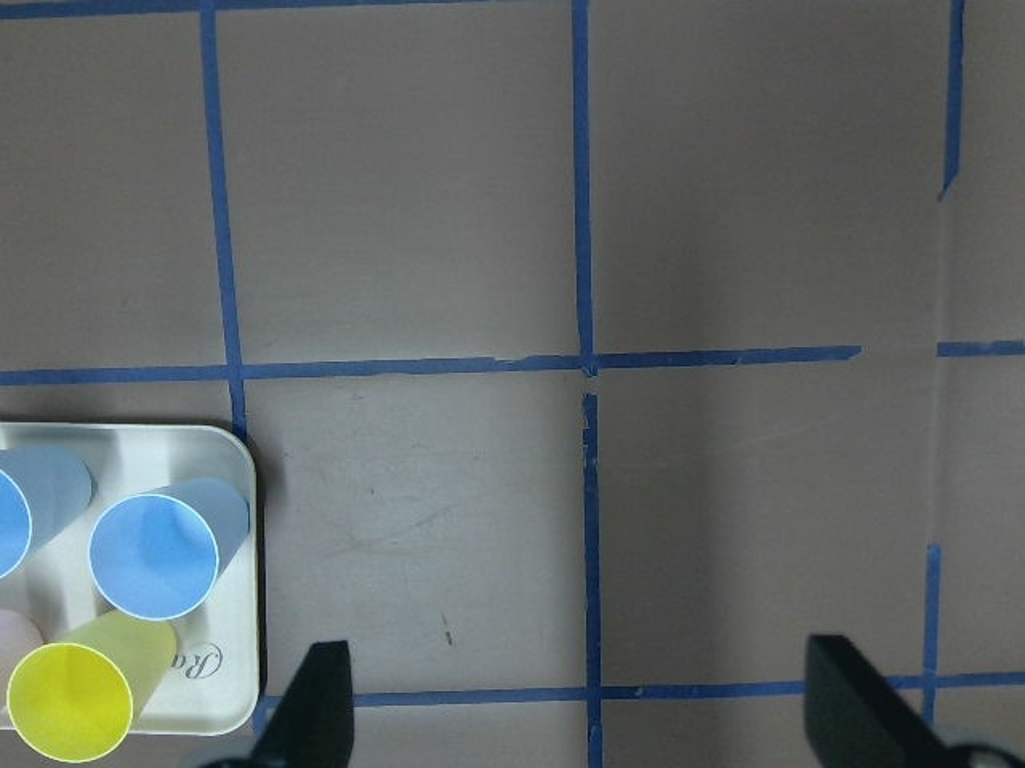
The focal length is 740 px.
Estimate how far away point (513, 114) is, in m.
0.48
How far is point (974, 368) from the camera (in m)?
0.50
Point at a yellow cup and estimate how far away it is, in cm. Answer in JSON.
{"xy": [80, 688], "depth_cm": 48.7}
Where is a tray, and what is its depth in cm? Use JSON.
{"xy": [209, 692], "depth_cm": 52.7}
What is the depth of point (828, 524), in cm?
51.6
